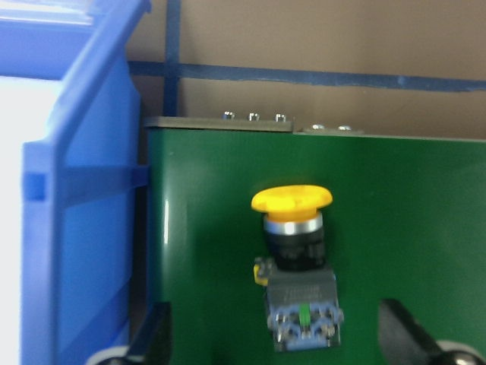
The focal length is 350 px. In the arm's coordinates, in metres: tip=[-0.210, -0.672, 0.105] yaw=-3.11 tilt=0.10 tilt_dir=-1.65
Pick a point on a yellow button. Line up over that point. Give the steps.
Yellow button: pixel (291, 203)
Where the gripper would land: (269, 294)
Offset right in the picture ≈ 0.012 m
Offset up in the picture ≈ 0.047 m
Picture right, in the arm's axes = (cos(yaw), sin(yaw)) = (cos(-3.11), sin(-3.11)) = (-1.000, -0.032)
Picture up, in the arm's axes = (-sin(yaw), cos(yaw)) = (0.032, -1.000)
Move = offset right * picture right + offset up * picture up = 0.012 * (-1.000, -0.032) + 0.047 * (0.032, -1.000) = (-0.010, -0.047) m
Target = tip + move = (-0.210, -0.672) + (-0.010, -0.047) = (-0.220, -0.719) m
Length of the move = sqrt((-0.010)^2 + (-0.047)^2) = 0.048 m
Lined up before moving (within 0.02 m)? 0.048 >= 0.02, so no
